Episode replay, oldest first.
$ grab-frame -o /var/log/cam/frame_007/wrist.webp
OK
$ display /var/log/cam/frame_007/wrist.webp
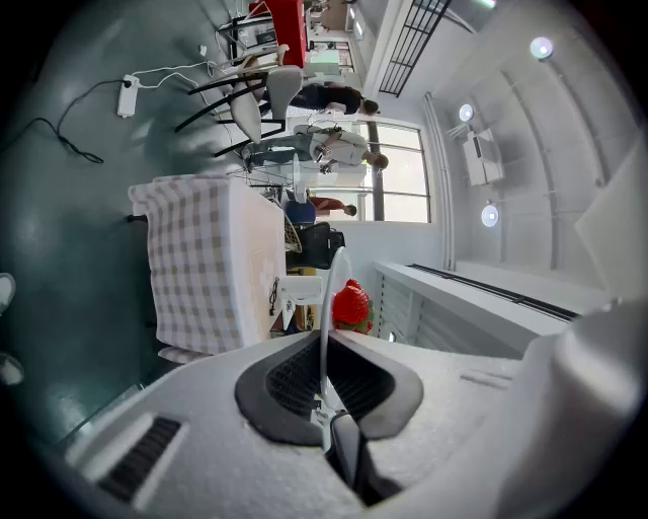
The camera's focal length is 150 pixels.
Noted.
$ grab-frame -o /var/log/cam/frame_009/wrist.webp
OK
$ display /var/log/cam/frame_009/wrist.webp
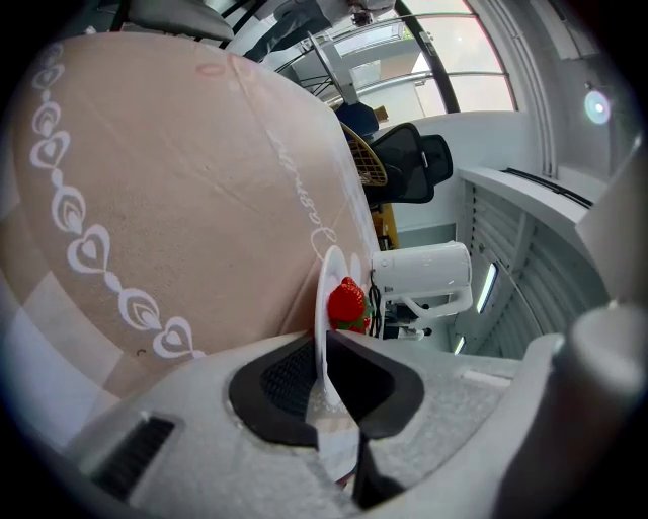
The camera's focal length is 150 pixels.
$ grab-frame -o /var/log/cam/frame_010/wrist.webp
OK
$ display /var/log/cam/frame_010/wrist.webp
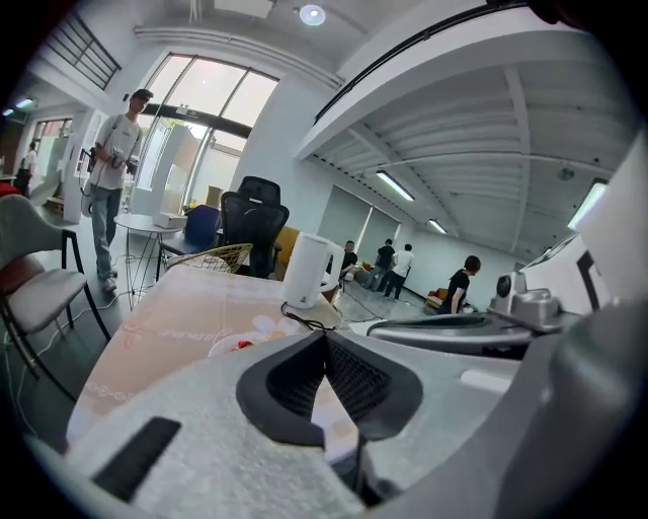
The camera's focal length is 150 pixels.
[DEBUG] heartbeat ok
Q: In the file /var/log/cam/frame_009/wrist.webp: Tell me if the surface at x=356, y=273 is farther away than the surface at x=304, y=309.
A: Yes.
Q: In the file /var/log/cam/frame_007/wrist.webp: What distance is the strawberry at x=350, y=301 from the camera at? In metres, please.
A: 0.12 metres.
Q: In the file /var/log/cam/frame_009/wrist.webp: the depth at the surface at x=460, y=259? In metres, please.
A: 0.30 metres.
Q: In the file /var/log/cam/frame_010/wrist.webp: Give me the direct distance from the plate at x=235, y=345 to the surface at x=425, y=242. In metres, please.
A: 6.32 metres.
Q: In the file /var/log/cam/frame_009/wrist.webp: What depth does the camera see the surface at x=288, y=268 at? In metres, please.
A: 0.12 metres.
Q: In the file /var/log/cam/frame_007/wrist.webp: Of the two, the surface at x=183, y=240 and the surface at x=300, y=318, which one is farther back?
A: The surface at x=300, y=318.
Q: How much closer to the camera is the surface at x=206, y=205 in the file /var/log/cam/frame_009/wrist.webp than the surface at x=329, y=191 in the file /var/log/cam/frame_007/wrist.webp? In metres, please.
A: 4.36 metres.
